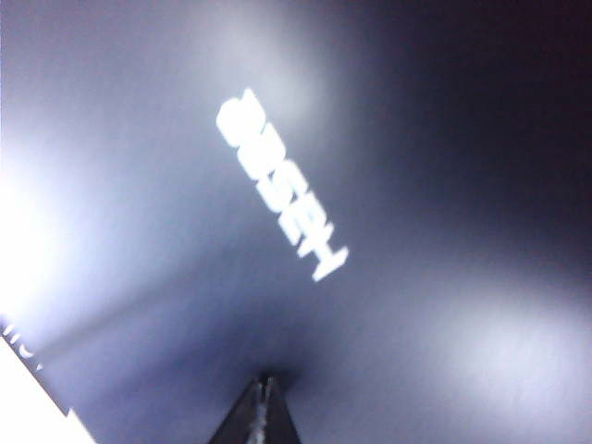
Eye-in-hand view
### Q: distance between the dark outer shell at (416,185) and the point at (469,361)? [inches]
about 2.8 inches

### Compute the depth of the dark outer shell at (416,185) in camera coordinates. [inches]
about 6.1 inches

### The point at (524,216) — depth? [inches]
about 6.0 inches

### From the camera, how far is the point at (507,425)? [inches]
about 6.5 inches

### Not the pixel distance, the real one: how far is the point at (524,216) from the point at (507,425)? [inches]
about 3.3 inches

